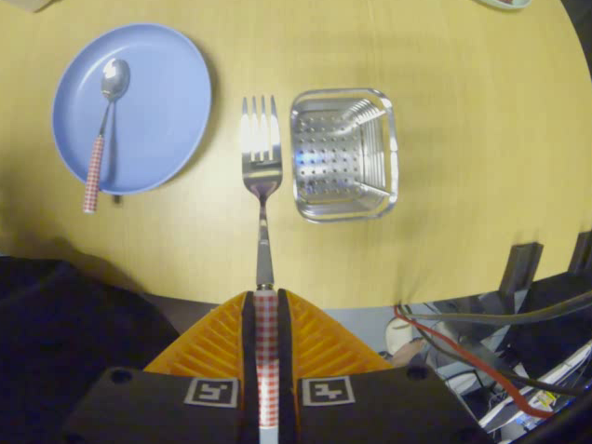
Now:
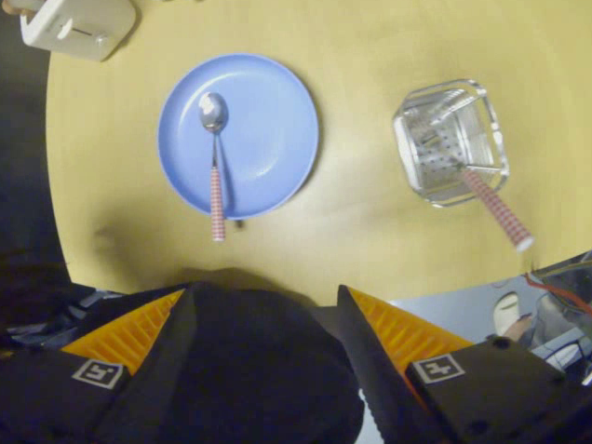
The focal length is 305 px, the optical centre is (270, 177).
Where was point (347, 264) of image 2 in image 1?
[211, 263]
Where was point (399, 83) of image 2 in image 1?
[310, 83]
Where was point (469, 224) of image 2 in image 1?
[350, 241]
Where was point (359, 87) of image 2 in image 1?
[266, 79]
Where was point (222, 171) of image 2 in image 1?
[109, 141]
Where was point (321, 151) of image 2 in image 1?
[210, 138]
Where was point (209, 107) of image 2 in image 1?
[112, 73]
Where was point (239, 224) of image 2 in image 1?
[116, 200]
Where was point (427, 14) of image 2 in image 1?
[367, 21]
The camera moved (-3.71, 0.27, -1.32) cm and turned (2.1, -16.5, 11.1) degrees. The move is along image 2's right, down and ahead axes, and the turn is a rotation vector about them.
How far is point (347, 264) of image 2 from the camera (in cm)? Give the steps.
Same point in image 1: (211, 263)
Lens distortion: too large to triangulate
Estimated depth ≈ 32.7 cm
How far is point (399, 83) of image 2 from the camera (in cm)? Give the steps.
Same point in image 1: (310, 83)
Lens distortion: too large to triangulate
Estimated depth ≈ 30.0 cm
